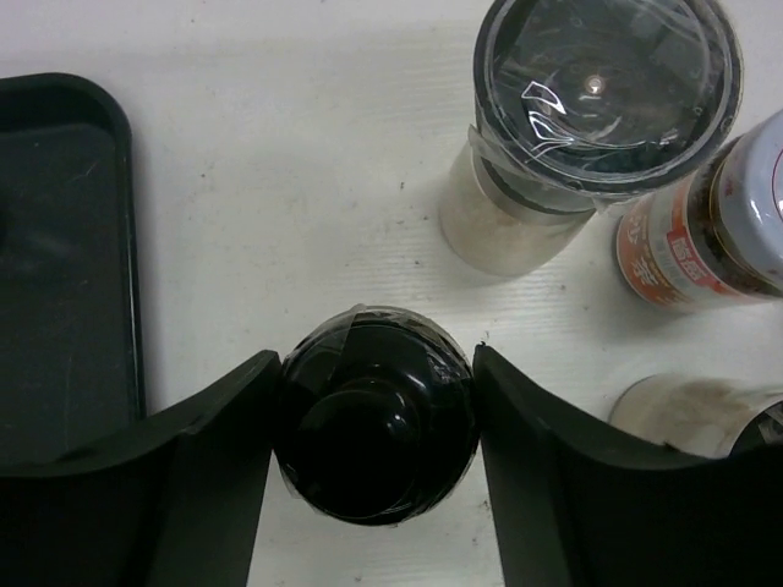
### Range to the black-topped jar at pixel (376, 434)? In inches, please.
Seen from the camera, the black-topped jar at pixel (376, 434) lies at a depth of 3.9 in.

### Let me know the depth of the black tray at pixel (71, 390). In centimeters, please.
Looking through the camera, the black tray at pixel (71, 390) is about 23.7 cm away.

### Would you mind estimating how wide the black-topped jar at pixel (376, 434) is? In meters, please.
The real-world width of the black-topped jar at pixel (376, 434) is close to 0.049 m.

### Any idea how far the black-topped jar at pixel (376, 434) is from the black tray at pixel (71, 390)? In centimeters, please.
The black tray at pixel (71, 390) lies at a distance from the black-topped jar at pixel (376, 434) of about 20.9 cm.

